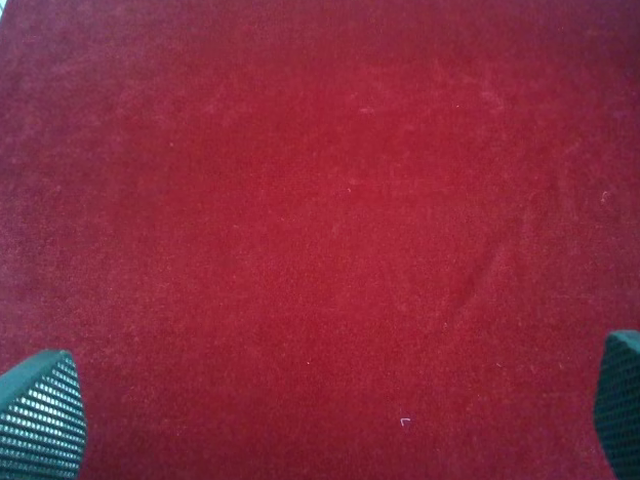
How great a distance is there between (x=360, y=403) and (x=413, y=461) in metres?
0.043

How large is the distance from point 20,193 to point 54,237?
0.051 meters

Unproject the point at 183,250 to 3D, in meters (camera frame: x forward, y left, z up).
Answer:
(0.427, 0.093, -0.007)

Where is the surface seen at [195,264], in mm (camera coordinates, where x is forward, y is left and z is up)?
(421, 84, -16)

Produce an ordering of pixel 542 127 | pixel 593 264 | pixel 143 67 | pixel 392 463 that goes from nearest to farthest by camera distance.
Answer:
pixel 392 463 < pixel 593 264 < pixel 542 127 < pixel 143 67

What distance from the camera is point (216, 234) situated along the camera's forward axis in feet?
1.424

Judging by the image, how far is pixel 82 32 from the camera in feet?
1.814

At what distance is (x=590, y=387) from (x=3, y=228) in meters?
0.396

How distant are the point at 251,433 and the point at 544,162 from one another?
282mm

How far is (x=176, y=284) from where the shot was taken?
0.413m

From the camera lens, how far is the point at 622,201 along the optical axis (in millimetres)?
440

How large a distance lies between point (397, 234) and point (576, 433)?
163mm

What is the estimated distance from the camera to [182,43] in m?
0.543

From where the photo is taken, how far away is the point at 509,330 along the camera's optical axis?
388 millimetres

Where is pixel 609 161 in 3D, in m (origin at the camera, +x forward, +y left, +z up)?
(0.460, -0.211, 0.057)

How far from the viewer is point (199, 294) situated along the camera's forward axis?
40.8 centimetres

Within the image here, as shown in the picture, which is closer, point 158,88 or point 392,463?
point 392,463

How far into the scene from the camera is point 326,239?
1.408 ft

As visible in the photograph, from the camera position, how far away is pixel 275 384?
14.71 inches

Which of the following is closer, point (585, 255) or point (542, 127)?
point (585, 255)

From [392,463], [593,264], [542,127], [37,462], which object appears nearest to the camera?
[37,462]

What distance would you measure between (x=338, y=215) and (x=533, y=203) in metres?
0.137

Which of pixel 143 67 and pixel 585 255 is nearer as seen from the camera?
pixel 585 255
